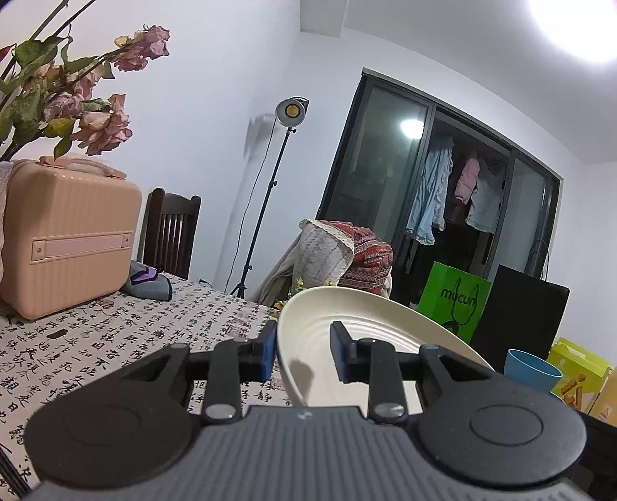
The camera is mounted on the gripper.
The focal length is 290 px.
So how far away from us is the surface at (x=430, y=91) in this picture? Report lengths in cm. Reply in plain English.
The surface at (x=430, y=91) is at a depth of 200.3 centimetres.
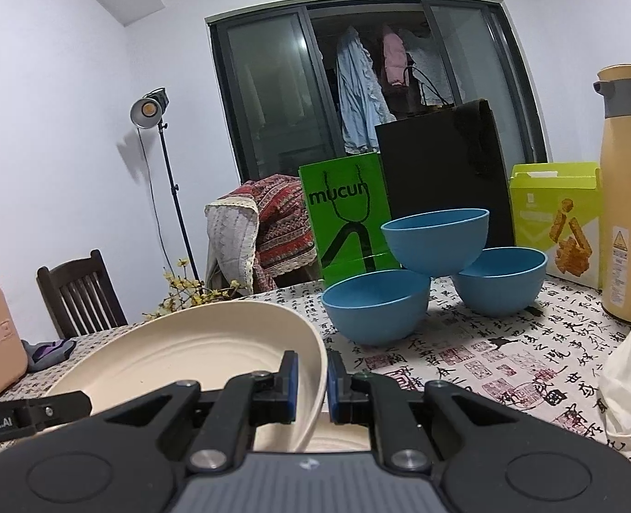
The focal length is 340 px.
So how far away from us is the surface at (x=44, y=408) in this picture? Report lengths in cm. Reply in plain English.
The surface at (x=44, y=408) is at a depth of 12.3 centimetres.
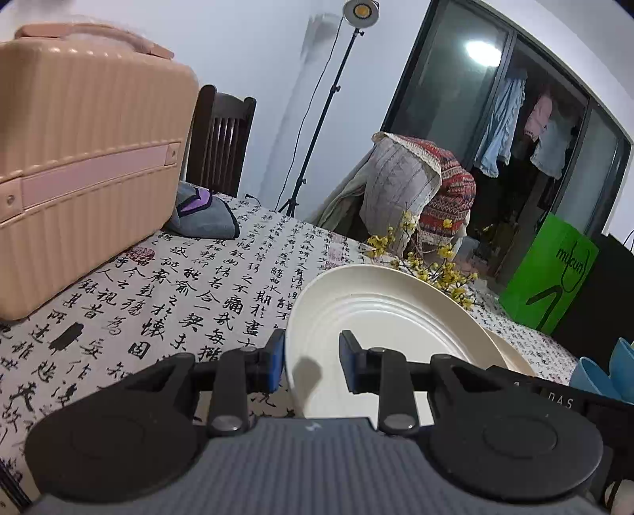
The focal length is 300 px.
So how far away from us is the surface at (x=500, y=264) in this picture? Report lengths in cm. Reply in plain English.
The surface at (x=500, y=264) is at a depth of 354.1 centimetres.
